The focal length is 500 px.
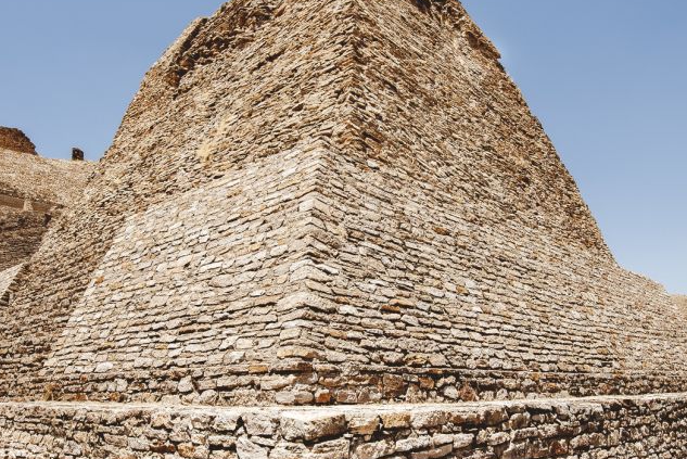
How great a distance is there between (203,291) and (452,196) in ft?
14.0

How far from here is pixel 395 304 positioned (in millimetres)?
5930

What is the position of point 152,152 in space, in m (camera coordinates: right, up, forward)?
(-4.20, 1.70, 11.12)

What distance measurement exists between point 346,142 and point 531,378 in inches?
166

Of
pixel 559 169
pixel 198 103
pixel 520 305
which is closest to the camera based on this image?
pixel 520 305

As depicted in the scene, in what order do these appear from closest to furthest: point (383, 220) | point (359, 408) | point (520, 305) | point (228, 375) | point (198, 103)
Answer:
point (359, 408)
point (228, 375)
point (383, 220)
point (520, 305)
point (198, 103)

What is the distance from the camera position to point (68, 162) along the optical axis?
141ft

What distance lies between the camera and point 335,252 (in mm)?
5750

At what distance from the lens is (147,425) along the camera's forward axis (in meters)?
4.50

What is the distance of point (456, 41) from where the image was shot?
12400mm

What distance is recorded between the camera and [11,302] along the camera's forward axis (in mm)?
11651

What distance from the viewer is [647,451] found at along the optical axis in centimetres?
727

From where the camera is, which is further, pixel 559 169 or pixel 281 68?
pixel 559 169

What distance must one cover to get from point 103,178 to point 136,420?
9.20 meters

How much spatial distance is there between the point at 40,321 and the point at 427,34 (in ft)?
32.6

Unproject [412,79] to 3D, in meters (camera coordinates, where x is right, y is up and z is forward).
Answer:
(1.28, 2.74, 9.22)

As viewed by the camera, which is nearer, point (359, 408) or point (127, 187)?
point (359, 408)

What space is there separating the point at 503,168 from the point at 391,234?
5010mm

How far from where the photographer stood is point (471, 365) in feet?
20.6

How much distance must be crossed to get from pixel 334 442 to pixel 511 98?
38.9ft

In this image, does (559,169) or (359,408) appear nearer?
(359,408)

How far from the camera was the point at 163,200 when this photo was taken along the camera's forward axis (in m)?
9.18

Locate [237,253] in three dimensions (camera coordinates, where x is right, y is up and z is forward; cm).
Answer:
(-136, -31, 644)
